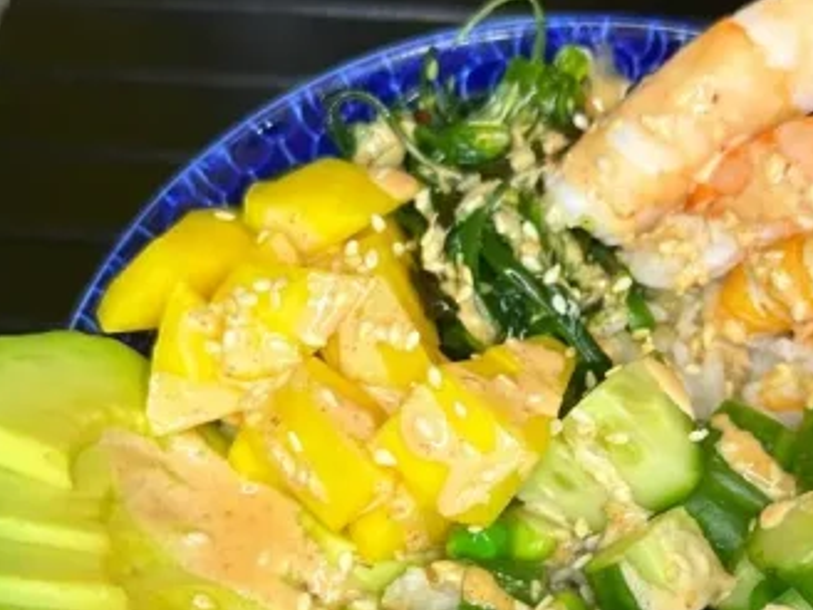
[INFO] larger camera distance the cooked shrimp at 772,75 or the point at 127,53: the point at 127,53
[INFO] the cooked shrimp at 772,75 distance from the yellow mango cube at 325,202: 2.9 inches
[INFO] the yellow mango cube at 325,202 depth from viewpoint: 15.1 inches
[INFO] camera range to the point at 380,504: 14.4 inches
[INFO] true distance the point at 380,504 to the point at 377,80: 3.3 inches
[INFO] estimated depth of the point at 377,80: 16.2 inches
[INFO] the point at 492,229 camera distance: 15.4 inches
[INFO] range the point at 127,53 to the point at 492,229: 5.6 inches
